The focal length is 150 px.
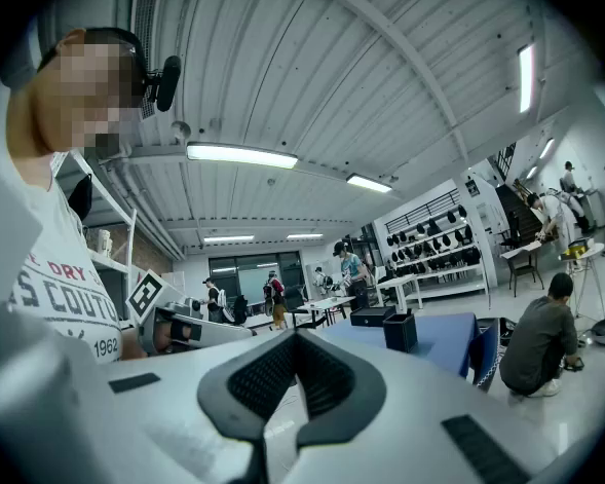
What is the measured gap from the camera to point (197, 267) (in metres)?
4.026

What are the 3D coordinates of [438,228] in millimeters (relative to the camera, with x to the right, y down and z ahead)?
(2893, -311, 2702)

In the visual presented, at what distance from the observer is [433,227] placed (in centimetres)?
273.1

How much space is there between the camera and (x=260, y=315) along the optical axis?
446.6cm

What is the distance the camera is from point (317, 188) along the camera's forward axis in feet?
9.595

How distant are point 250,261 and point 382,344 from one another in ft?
15.655

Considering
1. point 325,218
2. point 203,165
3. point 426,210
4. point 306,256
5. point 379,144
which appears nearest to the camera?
point 203,165

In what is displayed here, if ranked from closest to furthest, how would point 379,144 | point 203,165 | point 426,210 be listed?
point 203,165 → point 379,144 → point 426,210

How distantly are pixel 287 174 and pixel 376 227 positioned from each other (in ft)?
15.526

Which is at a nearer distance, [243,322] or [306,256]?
[243,322]

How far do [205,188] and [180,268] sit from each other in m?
3.053

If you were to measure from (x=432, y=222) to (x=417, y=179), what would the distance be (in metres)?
1.209

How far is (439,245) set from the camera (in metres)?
2.667

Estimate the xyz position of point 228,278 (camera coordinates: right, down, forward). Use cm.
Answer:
(-228.8, 113.6, 442.5)

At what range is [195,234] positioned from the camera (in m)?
3.433

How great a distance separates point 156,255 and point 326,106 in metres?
4.267

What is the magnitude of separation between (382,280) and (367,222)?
1.930 m

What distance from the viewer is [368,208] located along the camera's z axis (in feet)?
13.795

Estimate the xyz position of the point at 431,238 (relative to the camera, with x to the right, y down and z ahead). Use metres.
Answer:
(2.814, -0.091, 2.813)

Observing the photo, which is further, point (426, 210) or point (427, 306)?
point (426, 210)

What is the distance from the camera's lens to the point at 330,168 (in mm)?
2423

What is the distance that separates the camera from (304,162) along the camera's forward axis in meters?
2.161
